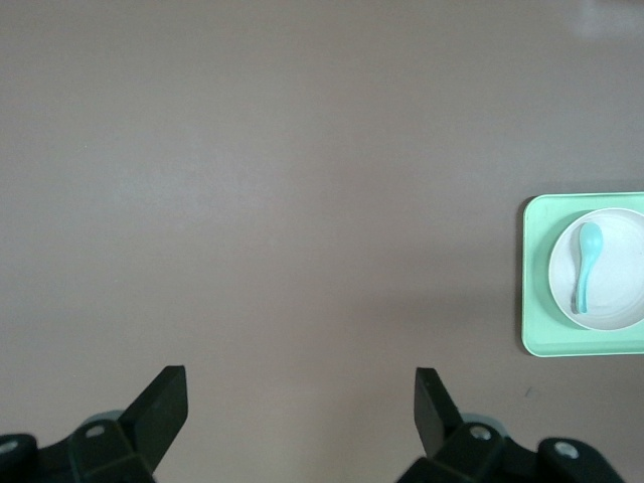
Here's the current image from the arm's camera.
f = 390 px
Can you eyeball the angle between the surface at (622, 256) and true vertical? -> ~89°
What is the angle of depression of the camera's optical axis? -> ~86°
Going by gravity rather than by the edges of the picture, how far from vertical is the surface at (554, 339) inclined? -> ~89°
